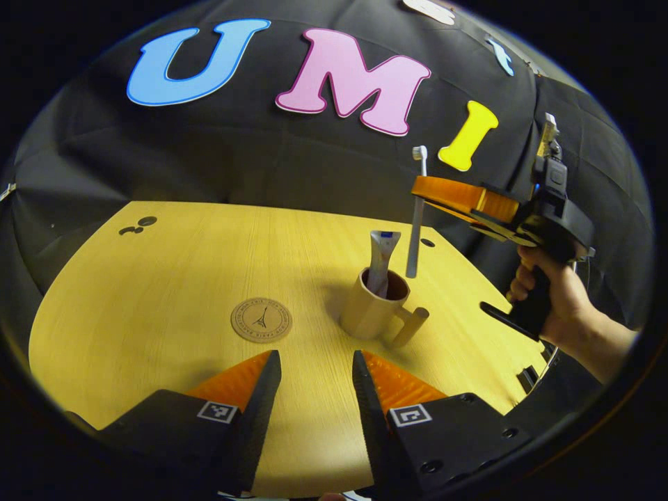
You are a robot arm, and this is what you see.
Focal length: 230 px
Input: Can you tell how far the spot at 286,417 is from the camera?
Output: 18.3 centimeters
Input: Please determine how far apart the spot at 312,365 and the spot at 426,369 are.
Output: 18.6 centimeters
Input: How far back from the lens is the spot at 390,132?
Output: 52.3 centimeters
